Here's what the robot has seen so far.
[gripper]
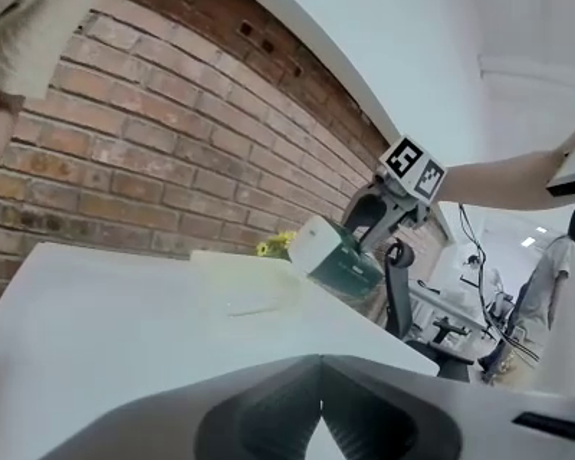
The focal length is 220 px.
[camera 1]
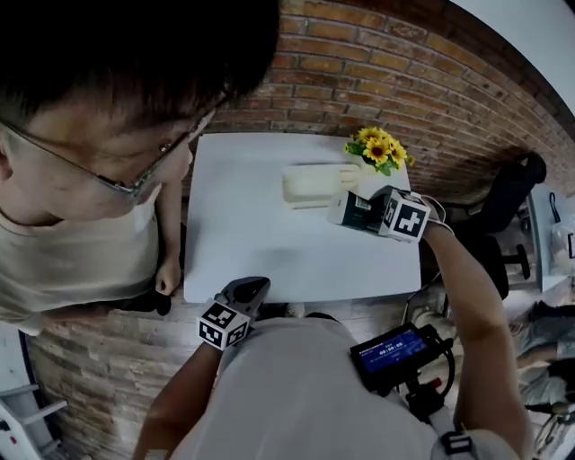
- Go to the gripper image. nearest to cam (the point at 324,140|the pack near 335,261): the pack near 335,261
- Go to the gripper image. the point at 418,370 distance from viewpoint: 389 millimetres
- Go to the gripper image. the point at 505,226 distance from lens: 2635 millimetres
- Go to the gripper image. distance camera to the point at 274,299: 387 millimetres
